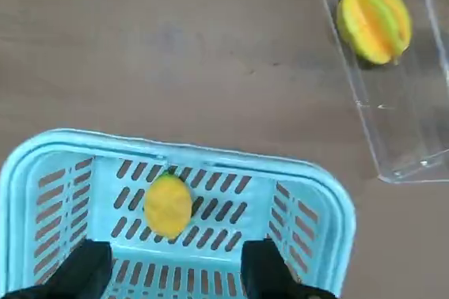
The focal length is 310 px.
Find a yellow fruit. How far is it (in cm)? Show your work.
Position in the image: (169, 205)
Edges: (167, 174), (167, 237)
Size in the image = 237 - 174 = 63 px
Physical size ≈ 8.5 cm
Distance = focal length × physical size / size in the image = 310 × 8.5 / 63 = 41.8 cm
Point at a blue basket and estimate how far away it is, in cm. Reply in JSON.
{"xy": [180, 150], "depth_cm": 26.5}
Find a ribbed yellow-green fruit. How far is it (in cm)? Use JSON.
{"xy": [374, 21], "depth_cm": 36.0}
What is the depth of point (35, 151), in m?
0.264
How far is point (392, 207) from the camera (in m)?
0.459
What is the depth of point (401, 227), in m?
0.464
